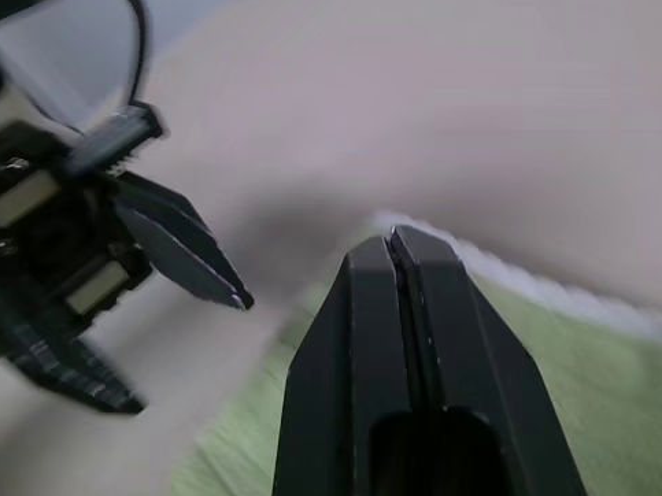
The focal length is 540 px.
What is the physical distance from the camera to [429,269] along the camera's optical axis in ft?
0.25

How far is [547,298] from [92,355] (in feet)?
0.47

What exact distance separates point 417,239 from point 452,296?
0.02m

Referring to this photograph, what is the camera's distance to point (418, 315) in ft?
0.23

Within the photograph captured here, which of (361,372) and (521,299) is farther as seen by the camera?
(521,299)

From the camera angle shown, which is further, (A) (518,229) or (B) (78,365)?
(A) (518,229)

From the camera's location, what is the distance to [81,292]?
6.84 inches

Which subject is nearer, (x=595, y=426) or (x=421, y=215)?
(x=595, y=426)

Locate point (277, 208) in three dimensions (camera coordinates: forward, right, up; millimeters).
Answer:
(308, -30, 23)

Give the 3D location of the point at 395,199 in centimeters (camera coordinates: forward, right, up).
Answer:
(26.0, 3.1, 2.4)

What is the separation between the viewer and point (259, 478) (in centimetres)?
19.3

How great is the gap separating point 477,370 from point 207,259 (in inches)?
3.87

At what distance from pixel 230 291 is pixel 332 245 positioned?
0.12m

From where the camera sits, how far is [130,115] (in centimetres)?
17.4

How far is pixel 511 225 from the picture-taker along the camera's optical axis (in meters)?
0.21

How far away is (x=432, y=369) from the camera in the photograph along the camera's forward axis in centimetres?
6.5

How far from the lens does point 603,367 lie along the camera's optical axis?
159 millimetres

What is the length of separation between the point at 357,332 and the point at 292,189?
0.25 metres

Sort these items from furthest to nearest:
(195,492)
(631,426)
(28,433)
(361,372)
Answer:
(28,433) → (195,492) → (631,426) → (361,372)

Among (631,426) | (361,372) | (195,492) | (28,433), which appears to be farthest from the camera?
(28,433)

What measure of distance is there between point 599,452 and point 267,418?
11.3cm

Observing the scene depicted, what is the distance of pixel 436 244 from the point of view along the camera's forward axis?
0.09 metres

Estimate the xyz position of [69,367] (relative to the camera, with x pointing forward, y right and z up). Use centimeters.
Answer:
(15.0, -7.2, -3.3)
